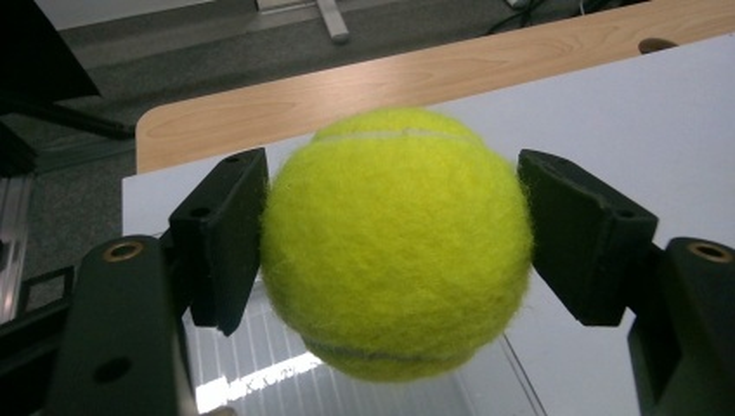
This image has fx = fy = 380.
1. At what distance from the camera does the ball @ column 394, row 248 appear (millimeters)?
82 millimeters
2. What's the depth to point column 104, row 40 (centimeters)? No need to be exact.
145 centimeters
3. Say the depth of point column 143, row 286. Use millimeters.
64 millimeters
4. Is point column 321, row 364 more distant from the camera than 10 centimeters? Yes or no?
yes
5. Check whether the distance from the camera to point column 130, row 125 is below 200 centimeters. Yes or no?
yes
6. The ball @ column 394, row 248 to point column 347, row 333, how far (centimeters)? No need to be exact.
2 centimeters
